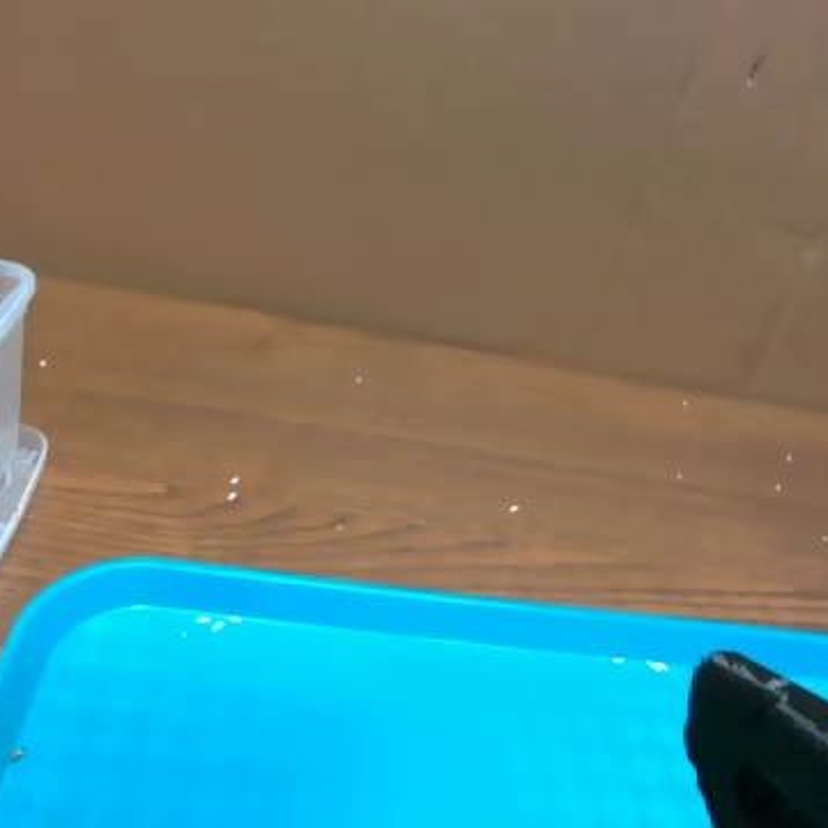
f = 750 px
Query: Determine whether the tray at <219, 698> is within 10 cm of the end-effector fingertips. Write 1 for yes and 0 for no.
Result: 0
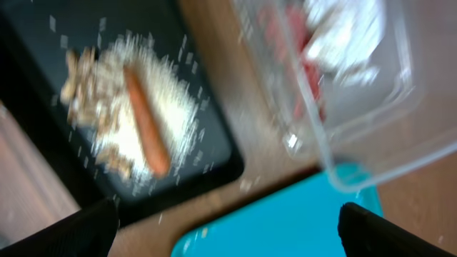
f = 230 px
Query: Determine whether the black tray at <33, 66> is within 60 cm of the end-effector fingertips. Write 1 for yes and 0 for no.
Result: 1
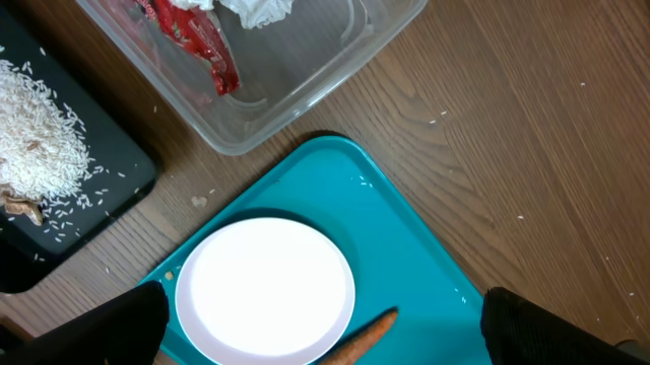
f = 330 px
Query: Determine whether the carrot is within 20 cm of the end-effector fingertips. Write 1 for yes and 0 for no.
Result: 0
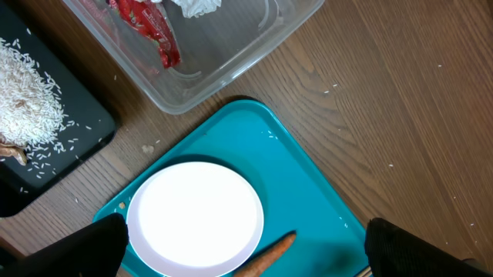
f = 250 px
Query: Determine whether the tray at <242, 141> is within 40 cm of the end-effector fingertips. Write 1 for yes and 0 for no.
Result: 1
